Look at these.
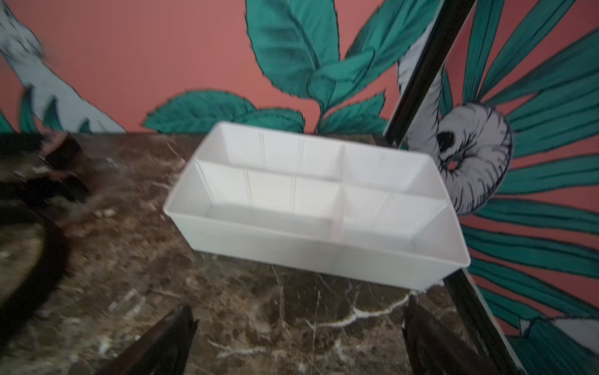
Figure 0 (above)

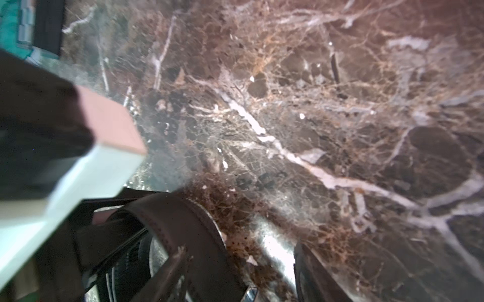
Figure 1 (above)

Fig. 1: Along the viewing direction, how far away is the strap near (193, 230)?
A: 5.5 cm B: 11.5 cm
B
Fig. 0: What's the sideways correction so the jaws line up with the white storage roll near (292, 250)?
left: 0.6 cm
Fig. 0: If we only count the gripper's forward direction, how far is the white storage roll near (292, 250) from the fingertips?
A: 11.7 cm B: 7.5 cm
A
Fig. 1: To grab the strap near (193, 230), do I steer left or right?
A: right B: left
B
